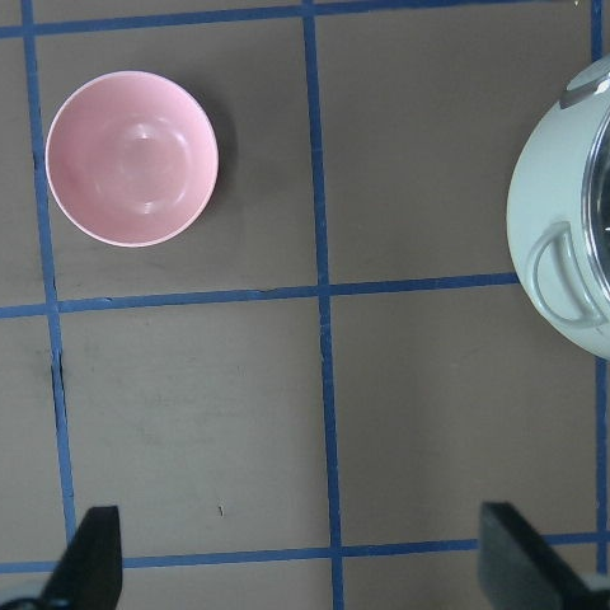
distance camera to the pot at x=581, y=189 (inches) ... 14.9
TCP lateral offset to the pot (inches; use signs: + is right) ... +7.9
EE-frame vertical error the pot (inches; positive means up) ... +4.3
